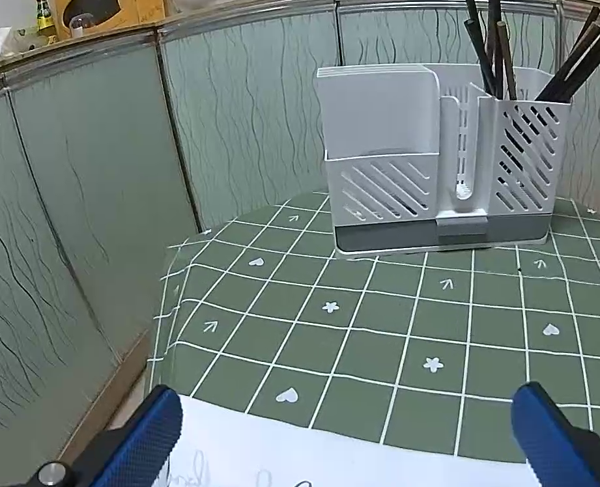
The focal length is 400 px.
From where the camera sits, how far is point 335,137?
36.7 centimetres

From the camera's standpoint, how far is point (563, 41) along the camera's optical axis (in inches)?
23.08

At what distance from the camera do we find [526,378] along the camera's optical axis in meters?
0.246

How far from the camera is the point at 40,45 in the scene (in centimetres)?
99.0

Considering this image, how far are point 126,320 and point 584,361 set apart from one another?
887 millimetres

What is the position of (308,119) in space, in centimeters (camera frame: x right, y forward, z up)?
(1.5, 87.3, 27.9)

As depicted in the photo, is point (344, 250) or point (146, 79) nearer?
point (344, 250)

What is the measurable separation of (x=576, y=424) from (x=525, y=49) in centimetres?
71.6

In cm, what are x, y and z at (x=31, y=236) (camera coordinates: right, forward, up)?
(-48.8, 60.8, 2.5)

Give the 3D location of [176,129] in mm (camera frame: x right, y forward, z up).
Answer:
(-327, 988, 301)

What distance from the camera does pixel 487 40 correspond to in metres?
0.270

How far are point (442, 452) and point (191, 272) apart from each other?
0.306 metres

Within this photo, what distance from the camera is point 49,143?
2.066ft

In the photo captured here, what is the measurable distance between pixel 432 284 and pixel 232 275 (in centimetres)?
19.9

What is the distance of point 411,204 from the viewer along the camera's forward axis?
37.2 centimetres

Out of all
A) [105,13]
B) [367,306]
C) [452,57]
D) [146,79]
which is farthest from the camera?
[105,13]

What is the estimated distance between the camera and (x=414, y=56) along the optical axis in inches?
28.57

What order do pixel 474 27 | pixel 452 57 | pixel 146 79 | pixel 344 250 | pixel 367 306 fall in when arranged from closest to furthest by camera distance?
pixel 474 27 → pixel 367 306 → pixel 344 250 → pixel 452 57 → pixel 146 79

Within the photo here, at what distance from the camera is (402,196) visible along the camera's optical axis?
369 mm

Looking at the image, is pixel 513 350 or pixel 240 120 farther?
pixel 240 120

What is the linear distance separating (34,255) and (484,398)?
725 millimetres

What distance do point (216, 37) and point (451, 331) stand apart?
0.826 metres

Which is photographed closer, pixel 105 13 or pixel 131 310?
pixel 131 310
